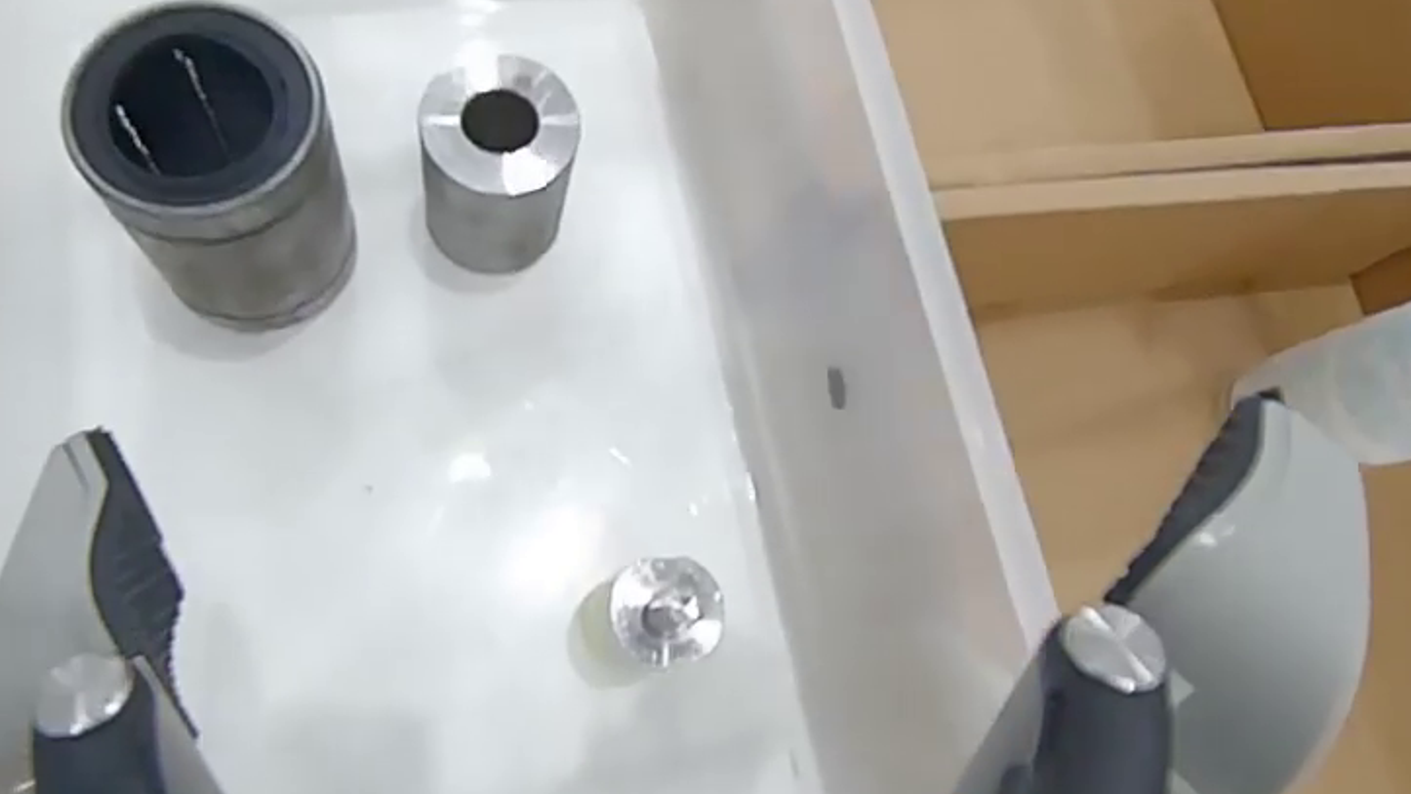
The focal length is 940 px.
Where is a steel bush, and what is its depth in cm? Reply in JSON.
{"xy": [496, 162], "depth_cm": 21.9}
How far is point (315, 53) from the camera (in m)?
0.28
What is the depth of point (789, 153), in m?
0.22
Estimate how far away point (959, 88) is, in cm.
30.3
